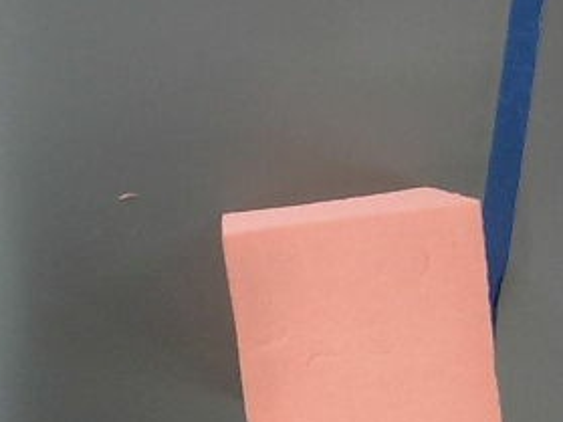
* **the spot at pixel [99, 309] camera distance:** 290 millimeters.
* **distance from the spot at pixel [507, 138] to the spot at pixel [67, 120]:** 134 millimeters.
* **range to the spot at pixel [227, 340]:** 294 millimeters.
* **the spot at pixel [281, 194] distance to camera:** 291 millimeters.
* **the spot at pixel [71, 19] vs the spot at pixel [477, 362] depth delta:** 44 millimeters.
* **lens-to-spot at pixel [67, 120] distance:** 284 millimeters.
